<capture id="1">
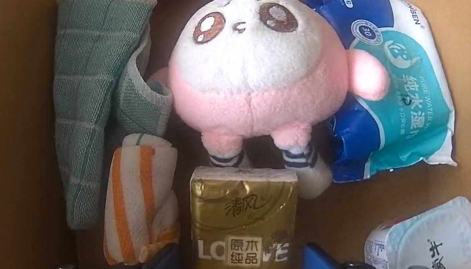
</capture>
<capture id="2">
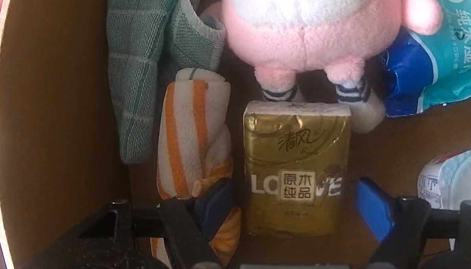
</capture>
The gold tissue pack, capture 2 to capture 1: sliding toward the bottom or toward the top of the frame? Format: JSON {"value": "toward the bottom"}
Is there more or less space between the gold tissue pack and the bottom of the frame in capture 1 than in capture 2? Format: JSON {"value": "less"}
